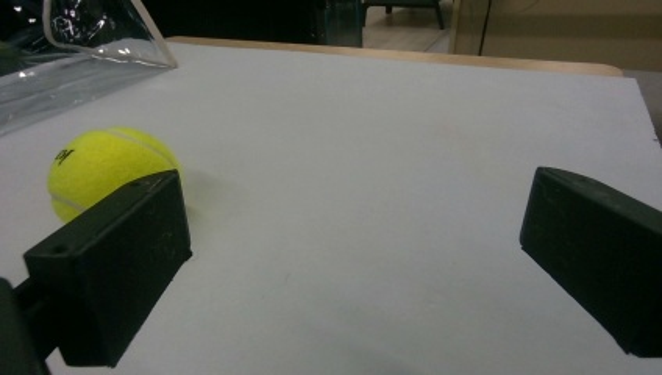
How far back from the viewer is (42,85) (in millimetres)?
470

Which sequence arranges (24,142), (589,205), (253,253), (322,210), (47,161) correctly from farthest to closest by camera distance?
1. (24,142)
2. (47,161)
3. (322,210)
4. (253,253)
5. (589,205)

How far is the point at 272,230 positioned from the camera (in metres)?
0.20

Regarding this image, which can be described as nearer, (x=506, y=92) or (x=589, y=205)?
(x=589, y=205)

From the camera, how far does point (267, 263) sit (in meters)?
0.18

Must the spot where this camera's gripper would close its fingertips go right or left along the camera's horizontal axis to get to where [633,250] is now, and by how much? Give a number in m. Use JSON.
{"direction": "right", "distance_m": 0.045}

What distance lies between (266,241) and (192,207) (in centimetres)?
6.6

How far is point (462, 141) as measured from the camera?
0.828ft

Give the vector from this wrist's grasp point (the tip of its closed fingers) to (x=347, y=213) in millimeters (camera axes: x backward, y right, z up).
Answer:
(-93, 1, -9)

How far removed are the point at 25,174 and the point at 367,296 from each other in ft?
1.00

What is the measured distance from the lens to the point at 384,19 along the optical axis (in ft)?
8.51

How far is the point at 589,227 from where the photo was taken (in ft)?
0.22

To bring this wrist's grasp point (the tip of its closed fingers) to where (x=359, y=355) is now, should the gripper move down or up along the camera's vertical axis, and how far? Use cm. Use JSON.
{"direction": "down", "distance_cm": 6.2}

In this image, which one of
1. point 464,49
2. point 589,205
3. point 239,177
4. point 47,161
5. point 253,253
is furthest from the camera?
point 464,49

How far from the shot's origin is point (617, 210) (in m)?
0.06

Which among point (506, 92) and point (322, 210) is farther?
point (506, 92)

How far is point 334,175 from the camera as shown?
0.24m

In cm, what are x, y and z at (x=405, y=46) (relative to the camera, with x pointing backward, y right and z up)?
(-201.4, 44.4, 83.9)

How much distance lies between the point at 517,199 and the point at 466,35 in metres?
1.66

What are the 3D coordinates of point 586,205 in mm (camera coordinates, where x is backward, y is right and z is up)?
(-68, 51, -4)

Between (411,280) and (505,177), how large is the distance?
101mm

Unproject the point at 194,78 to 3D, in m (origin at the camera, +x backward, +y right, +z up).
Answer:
(-0.441, -0.177, 0.141)

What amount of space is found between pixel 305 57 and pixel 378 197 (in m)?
0.32

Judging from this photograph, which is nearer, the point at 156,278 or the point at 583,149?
the point at 156,278

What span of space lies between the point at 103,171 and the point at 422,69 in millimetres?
331

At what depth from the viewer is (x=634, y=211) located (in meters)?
0.06

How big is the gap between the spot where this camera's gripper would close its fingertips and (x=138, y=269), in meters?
0.07
